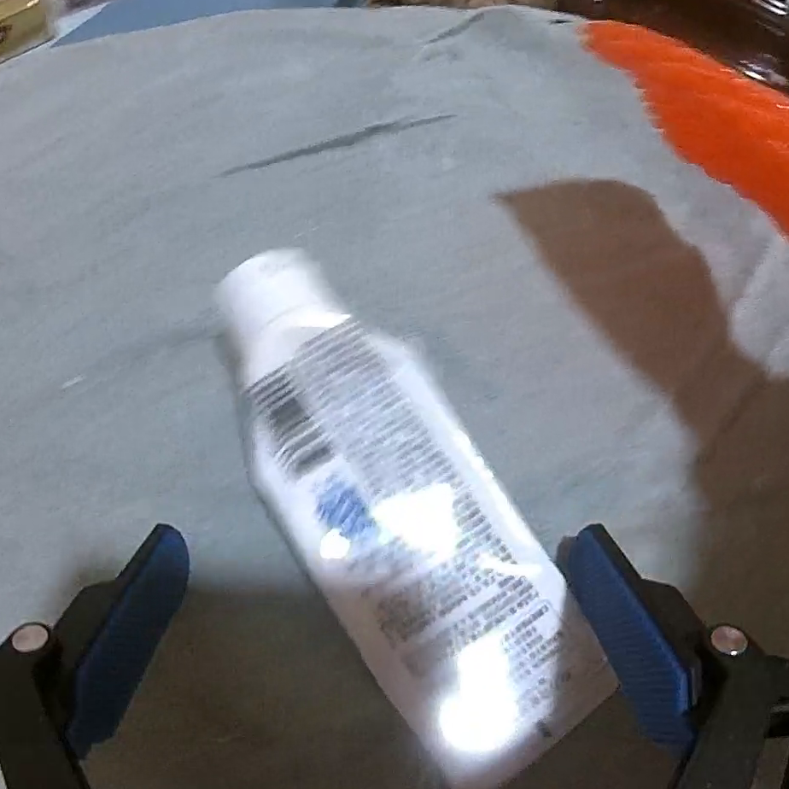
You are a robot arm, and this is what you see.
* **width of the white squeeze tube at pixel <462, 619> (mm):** 46
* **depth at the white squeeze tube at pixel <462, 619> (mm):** 101
